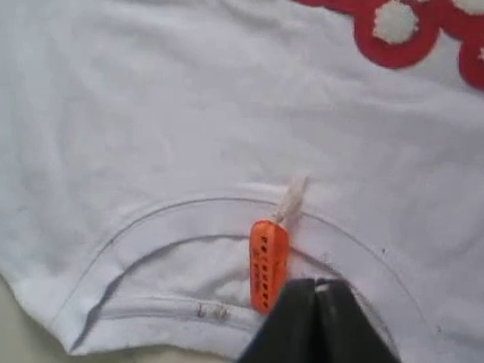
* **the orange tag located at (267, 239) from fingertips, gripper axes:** left by 2.2 centimeters; down by 4.4 centimeters; forward by 12.2 centimeters
